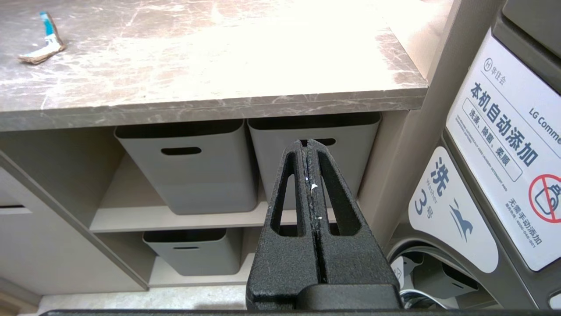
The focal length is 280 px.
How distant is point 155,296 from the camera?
41.35 inches

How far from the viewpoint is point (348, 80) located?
0.389 m

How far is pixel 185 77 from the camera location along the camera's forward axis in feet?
1.396

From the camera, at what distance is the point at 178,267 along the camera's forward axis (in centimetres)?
98.0

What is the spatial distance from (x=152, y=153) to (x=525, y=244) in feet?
1.853

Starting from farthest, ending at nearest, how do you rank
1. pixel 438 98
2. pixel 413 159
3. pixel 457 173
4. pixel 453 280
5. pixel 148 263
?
pixel 148 263
pixel 453 280
pixel 413 159
pixel 438 98
pixel 457 173

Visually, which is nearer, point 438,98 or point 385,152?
point 438,98

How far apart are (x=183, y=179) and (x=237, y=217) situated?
19.2 cm

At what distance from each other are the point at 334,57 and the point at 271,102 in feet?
0.450

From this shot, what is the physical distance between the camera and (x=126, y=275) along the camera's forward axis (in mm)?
930

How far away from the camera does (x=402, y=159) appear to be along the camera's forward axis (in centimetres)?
47.0

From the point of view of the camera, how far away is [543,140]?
0.193 m

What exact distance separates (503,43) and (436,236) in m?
0.227

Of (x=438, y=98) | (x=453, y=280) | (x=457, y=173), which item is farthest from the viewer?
(x=453, y=280)

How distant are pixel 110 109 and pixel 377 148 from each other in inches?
18.15

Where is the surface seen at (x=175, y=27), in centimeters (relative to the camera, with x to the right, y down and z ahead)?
(-21.0, -26.8, 56.1)

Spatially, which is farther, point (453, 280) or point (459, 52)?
point (453, 280)

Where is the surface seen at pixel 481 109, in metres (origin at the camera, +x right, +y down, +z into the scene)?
(0.184, -0.048, 0.253)

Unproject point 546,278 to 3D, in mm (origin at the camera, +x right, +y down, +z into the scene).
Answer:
(192, 84, 199)

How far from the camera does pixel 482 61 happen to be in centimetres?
24.7

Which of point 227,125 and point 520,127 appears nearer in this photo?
point 520,127

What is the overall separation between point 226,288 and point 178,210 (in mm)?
476

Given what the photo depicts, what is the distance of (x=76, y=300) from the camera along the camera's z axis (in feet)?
3.462
